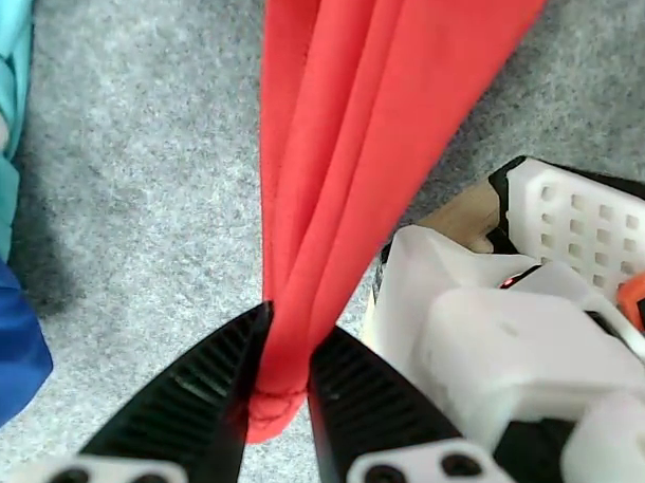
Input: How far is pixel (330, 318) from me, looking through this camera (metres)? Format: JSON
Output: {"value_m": 0.113}
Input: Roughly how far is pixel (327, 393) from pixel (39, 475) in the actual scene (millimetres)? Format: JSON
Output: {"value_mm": 51}
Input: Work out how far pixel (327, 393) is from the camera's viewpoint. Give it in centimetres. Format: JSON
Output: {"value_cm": 9.8}
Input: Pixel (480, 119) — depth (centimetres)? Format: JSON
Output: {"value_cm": 17.3}
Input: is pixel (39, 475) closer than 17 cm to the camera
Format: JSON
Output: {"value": true}
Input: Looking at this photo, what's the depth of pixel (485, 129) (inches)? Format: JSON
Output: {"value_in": 6.9}
